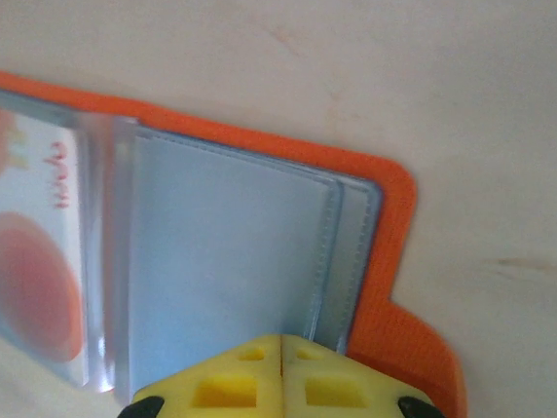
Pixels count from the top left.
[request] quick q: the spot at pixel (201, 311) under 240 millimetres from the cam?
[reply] Yes.
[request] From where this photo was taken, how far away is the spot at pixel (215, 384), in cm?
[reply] 7.1 centimetres.
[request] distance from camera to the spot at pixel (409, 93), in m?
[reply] 0.072 metres.
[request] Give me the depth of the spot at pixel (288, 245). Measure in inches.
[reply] 3.4 inches.
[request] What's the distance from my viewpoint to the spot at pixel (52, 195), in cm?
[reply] 10.8 centimetres.
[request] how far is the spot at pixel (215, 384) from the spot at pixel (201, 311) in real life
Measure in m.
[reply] 0.033 metres.
